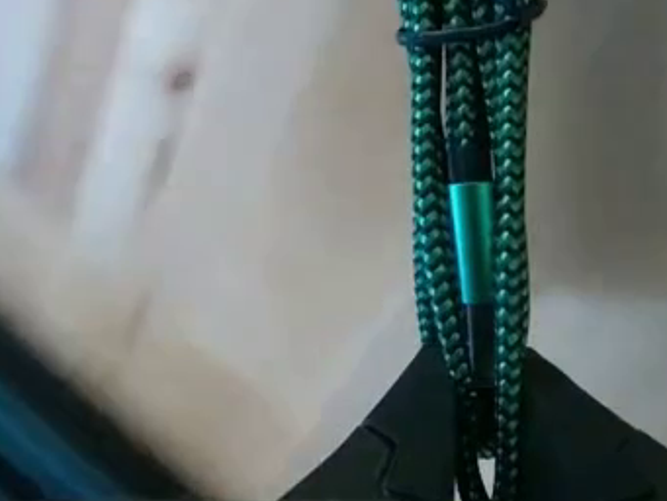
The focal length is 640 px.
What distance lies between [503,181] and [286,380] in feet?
0.307

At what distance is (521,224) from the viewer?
0.280 ft

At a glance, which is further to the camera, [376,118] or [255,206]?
[255,206]

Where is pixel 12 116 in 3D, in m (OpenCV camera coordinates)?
(-0.082, -0.034, 0.177)

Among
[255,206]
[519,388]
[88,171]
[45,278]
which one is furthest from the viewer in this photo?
[45,278]

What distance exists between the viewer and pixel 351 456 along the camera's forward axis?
0.222ft

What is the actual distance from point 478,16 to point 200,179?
8.6cm

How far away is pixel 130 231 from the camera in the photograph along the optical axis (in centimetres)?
17.1

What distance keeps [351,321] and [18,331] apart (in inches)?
4.74

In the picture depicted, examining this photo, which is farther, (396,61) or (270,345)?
(270,345)

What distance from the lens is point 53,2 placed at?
0.515 feet

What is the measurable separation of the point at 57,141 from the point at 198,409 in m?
0.079

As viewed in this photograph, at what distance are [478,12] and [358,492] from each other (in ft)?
0.207

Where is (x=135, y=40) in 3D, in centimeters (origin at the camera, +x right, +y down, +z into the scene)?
(-4.3, -4.6, 14.9)

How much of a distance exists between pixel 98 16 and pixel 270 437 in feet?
0.360

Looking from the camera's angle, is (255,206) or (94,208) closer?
(255,206)

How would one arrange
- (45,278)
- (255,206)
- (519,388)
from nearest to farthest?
1. (519,388)
2. (255,206)
3. (45,278)

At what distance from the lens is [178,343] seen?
0.176 meters

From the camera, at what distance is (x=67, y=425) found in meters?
0.207

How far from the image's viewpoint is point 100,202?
172mm

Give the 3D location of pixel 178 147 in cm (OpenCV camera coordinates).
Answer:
(-3.5, -2.4, 15.3)

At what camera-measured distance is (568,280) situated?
0.381 ft

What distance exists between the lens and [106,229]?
175mm
